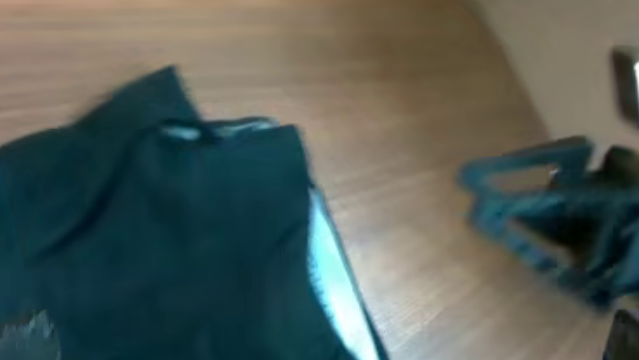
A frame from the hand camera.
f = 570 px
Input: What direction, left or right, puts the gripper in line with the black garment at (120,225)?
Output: The answer is left.
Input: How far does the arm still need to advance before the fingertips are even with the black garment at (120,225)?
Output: 251 mm from the fingertips.
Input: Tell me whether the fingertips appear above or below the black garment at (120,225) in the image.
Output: The fingertips appear below the black garment at (120,225) in the image.
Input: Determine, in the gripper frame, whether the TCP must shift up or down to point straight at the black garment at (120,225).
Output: Shift down.
